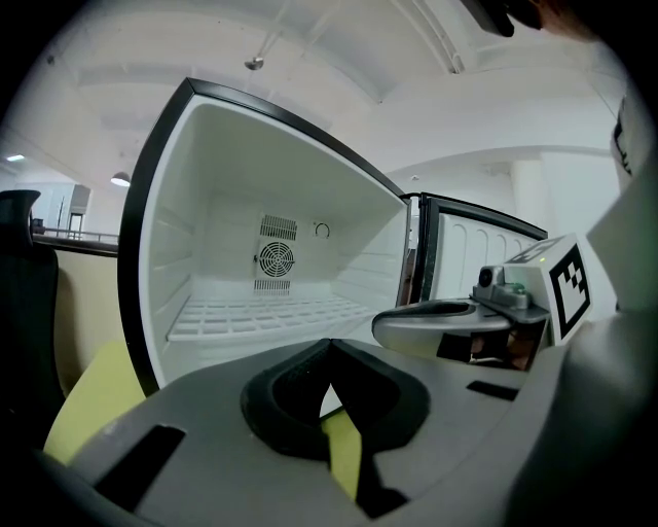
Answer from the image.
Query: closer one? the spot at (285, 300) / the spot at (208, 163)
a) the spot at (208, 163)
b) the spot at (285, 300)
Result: a
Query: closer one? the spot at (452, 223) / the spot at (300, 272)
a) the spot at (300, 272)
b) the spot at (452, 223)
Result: b
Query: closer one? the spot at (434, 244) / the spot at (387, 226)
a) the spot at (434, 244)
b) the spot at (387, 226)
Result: a
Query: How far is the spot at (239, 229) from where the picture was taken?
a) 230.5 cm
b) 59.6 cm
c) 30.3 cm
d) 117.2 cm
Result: c
